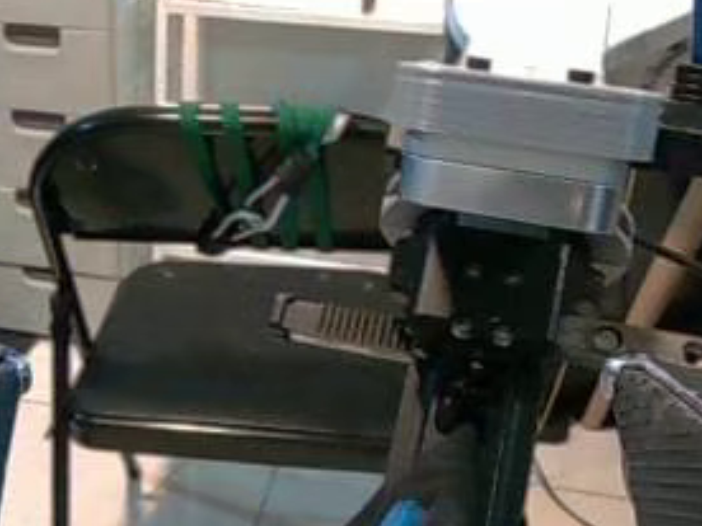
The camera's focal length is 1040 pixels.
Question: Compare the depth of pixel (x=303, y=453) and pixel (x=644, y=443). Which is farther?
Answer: Pixel (x=303, y=453) is deeper.

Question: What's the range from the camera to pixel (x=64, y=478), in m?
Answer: Approximately 1.034 m.

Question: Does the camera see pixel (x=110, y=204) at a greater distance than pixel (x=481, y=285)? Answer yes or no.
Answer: Yes

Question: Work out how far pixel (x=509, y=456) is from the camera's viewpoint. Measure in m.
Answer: The camera is 0.268 m from pixel (x=509, y=456).

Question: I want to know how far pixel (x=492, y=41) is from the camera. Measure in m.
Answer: It's 0.290 m away.

